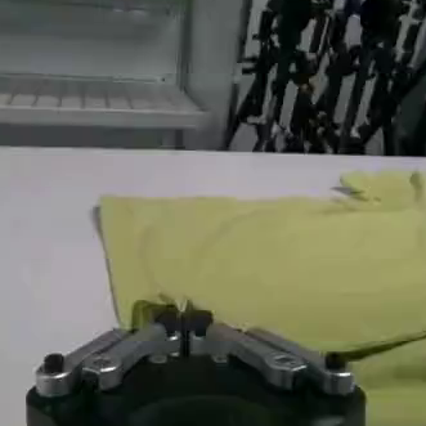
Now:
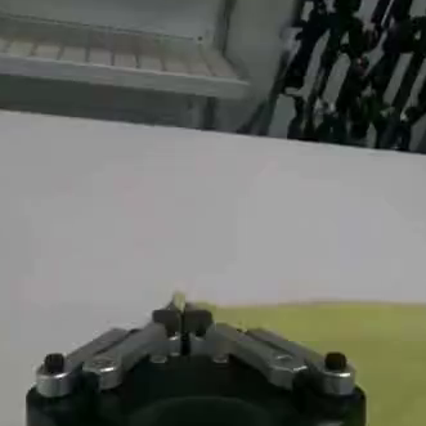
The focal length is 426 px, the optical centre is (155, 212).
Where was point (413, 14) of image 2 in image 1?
[349, 43]
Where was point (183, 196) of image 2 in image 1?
[142, 199]
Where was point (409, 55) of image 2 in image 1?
[352, 79]
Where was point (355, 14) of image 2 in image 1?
[298, 47]
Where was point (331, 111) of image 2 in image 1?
[287, 133]
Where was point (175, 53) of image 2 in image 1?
[141, 94]
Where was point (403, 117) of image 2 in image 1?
[355, 135]
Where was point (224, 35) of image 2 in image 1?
[184, 75]
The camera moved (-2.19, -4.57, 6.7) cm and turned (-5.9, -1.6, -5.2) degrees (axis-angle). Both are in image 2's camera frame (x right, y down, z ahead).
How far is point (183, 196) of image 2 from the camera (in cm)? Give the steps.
In image 1: (142, 199)
Lens distortion: small
Without the rotation = (142, 199) rotated by (5.9, 1.6, 5.2) degrees = (157, 154)
Parallax in y = 154 - 196 = -42 px
Pixels from centre = 154 - 212 = -58 px
Depth = (focal length * move down - pixels from centre * move ahead) / parallax = (426 * (-4.57) - (-58) * 6.7) / (-42) = (-1946.82 - (-388.6)) / (-42) = -1558.22 / (-42) = 37.1 cm
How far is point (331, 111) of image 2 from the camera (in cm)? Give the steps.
In image 1: (287, 133)
Lens distortion: small
Without the rotation = (287, 133) rotated by (5.9, 1.6, 5.2) degrees = (312, 99)
Parallax in x = 312 - 331 = -19 px
Pixels from centre = 312 - 155 = 157 px
Depth = (focal length * move right - pixels from centre * move ahead) / parallax = (426 * (-2.19) - 157 * 6.7) / (-19) = (-932.94 - 1051.9) / (-19) = -1984.84 / (-19) = 104.5 cm
